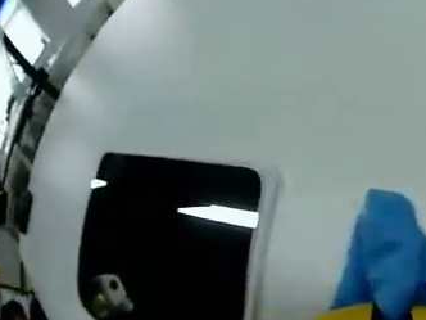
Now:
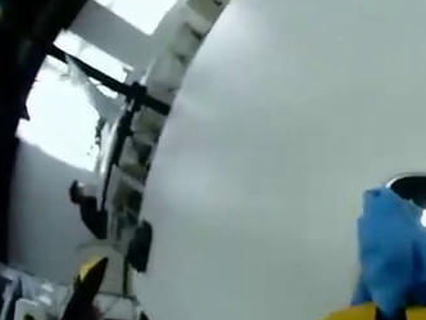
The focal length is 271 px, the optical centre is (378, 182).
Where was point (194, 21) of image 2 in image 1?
out of view
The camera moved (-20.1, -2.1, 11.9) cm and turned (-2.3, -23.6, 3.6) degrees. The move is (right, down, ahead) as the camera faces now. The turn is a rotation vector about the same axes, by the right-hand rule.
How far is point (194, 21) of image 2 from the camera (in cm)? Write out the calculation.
Same point in image 1: out of view, so can't triangulate
Depth ≈ 302.4 cm
